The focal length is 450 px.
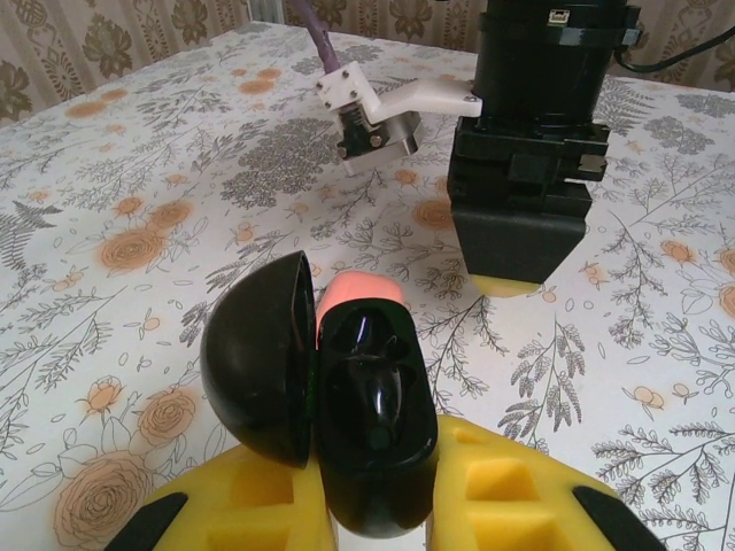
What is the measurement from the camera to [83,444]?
0.686 feet

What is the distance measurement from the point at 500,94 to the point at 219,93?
40.2 centimetres

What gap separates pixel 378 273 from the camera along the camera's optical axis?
0.289 meters

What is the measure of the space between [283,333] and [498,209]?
6.11 inches

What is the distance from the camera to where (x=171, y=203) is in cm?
34.9

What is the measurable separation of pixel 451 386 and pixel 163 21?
644mm

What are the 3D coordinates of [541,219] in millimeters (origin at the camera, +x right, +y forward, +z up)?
(76, 200, 25)

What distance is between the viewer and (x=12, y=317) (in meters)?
0.266

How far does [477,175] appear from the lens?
0.653ft

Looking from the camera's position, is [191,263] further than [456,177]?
Yes

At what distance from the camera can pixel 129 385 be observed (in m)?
0.233

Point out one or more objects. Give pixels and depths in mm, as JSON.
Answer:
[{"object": "black hinged case", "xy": [373, 425], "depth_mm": 71}, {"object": "glossy black earbud", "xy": [385, 396], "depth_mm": 73}]

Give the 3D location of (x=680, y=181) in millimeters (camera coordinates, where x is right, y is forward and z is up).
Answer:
(251, 360, 77)

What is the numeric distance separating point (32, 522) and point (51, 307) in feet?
0.436

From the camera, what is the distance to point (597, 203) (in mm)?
340

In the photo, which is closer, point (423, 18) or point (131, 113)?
point (131, 113)

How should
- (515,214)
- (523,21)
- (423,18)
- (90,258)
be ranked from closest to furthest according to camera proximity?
(523,21)
(515,214)
(90,258)
(423,18)

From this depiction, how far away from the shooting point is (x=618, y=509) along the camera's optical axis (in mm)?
62
